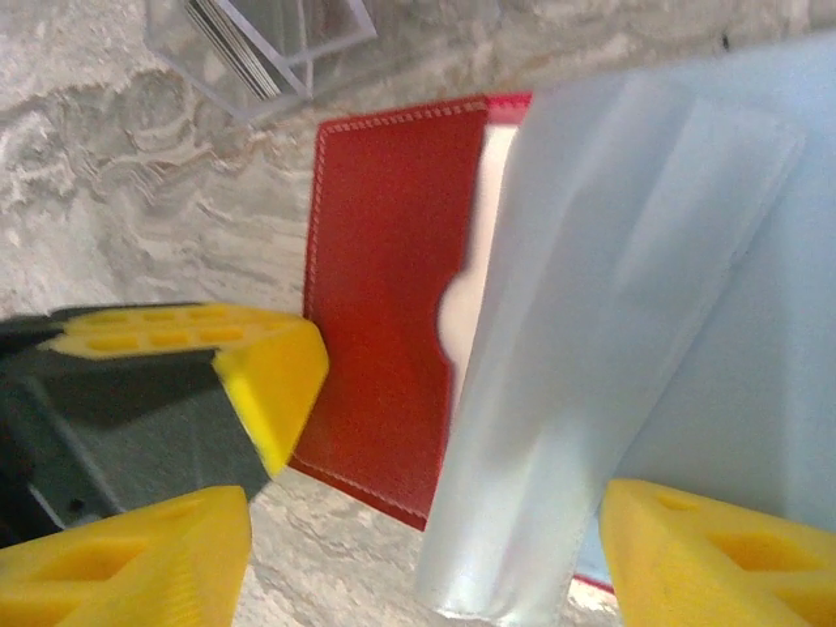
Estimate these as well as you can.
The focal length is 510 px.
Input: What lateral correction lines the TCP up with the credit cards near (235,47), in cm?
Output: 5cm left
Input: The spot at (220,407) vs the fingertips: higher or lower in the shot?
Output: higher
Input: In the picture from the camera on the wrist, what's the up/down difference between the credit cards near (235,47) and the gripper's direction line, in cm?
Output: 8cm up
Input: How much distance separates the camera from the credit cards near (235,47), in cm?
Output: 13cm
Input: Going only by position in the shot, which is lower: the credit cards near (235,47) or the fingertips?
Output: the fingertips
